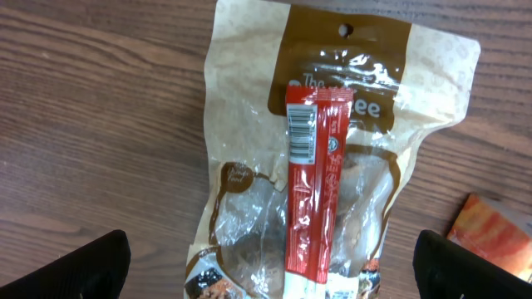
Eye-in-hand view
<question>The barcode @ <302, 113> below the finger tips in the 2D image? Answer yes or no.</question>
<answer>No.</answer>
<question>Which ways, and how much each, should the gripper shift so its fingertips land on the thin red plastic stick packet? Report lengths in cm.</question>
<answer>The fingertips will meet the thin red plastic stick packet after a gripper-frame move of 2.7 cm right, 3.1 cm up and 6.3 cm forward.</answer>
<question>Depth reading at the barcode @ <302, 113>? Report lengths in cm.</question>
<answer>The barcode @ <302, 113> has a depth from the camera of 14.0 cm.</answer>
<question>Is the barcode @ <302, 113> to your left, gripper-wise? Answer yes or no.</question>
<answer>No.</answer>
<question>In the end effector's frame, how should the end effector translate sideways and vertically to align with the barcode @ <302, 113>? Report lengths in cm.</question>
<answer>Aligning the claw with the barcode @ <302, 113> in the end effector's frame takes 1.9 cm right and 2.8 cm up.</answer>
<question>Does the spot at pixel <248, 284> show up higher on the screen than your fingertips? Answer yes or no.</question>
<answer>No.</answer>
